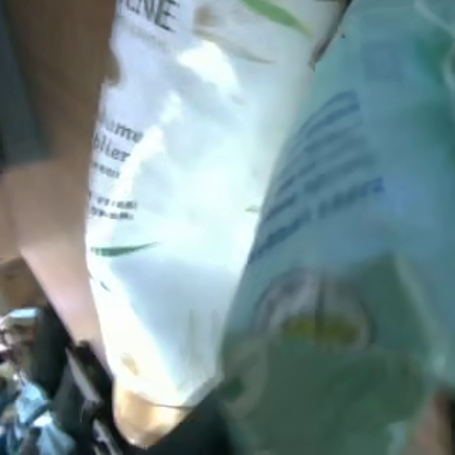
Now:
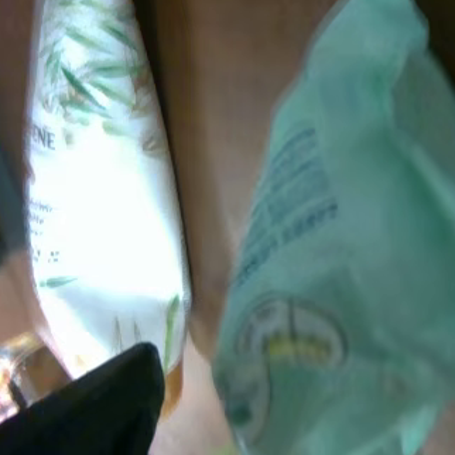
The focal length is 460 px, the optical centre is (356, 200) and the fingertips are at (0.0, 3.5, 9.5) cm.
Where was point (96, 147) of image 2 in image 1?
[247, 40]
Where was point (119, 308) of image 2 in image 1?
[197, 296]
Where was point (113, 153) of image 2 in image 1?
[270, 57]
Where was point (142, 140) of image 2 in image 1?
[317, 42]
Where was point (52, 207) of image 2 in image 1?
[142, 133]
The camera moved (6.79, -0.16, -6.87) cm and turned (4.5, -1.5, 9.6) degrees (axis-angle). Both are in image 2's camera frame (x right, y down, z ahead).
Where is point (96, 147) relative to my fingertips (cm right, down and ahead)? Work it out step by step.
In image 1: (247, 40)
Lens distortion: small
Without the rotation = (247, 40) rotated by (-4.5, 1.5, -9.6) degrees = (240, 99)
Disparity in x = 240 - 96 = 144 px
Pixels from centre = 240 - 356 = -116 px
Depth = (focal length × move right - pixels from centre × move ahead) / disparity = (460 × 6.79 - (-116) × (-6.87)) / 144 = (3123.4 - 796.92) / 144 = 2326.48 / 144 = 16.2 cm
Right of the camera = (x - centre x) × depth / focal length = (96 - 356) × 16.2 / 460 = -9.2 cm
Down from the camera = (y - centre y) × depth / focal length = (147 - 200) × 16.2 / 460 = -1.9 cm
Offset = (right, down, depth) - fingertips = (-9.2, -1.9, 16.2) - (0.0, 3.5, 9.5) = (-9.2, -5.4, 6.7) cm
Between the fingers? no
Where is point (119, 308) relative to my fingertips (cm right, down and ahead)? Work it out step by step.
In image 1: (197, 296)
Lens distortion: small
Without the rotation = (197, 296) rotated by (-4.5, 1.5, -9.6) degrees = (228, 358)
Disparity in x = 228 - 119 = 109 px
Pixels from centre = 228 - 356 = -128 px
Depth = (focal length × move right - pixels from centre × move ahead) / disparity = (460 × 6.79 - (-128) × (-6.87)) / 109 = (3123.4 - 879.36) / 109 = 2244.04 / 109 = 20.6 cm
Right of the camera = (x - centre x) × depth / focal length = (119 - 356) × 20.6 / 460 = -10.6 cm
Down from the camera = (y - centre y) × depth / focal length = (308 - 200) × 20.6 / 460 = 4.8 cm
Offset = (right, down, depth) - fingertips = (-10.6, 4.8, 20.6) - (0.0, 3.5, 9.5) = (-10.6, 1.3, 11.1) cm
Between the fingers? no
